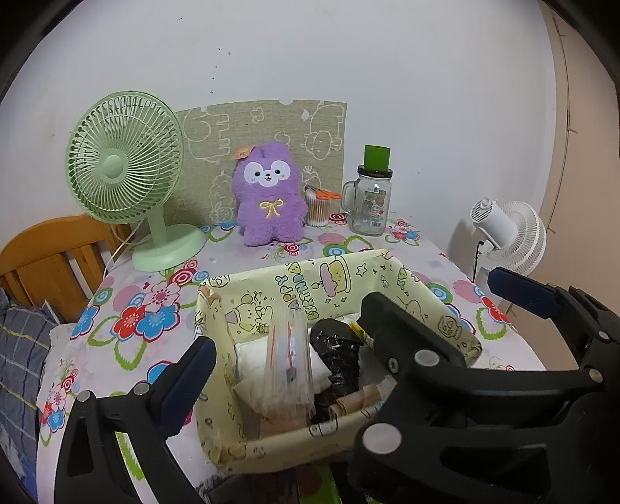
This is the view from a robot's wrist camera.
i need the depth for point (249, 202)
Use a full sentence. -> Looking through the camera, point (249, 202) is about 43 cm away.
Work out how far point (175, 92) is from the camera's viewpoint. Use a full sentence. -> Measured from the camera, point (175, 92) is 34 cm away.
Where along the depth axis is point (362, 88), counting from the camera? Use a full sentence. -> The range from the camera to point (362, 88) is 43 cm.
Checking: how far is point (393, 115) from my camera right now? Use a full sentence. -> The distance from the camera to point (393, 115) is 48 cm.
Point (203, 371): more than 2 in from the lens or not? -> Yes
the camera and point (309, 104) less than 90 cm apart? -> Yes
